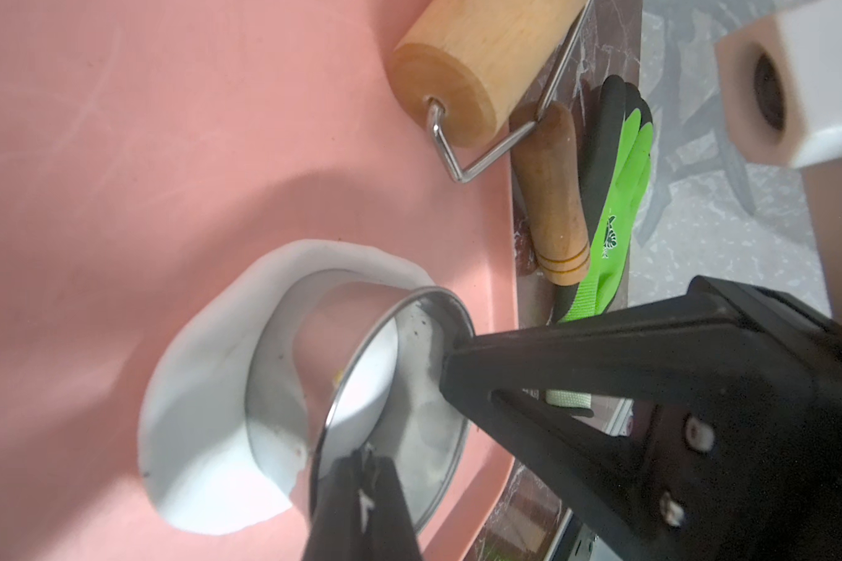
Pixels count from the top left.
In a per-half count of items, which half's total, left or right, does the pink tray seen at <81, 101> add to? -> Left.
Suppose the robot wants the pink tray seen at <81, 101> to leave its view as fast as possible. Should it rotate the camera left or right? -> Right.
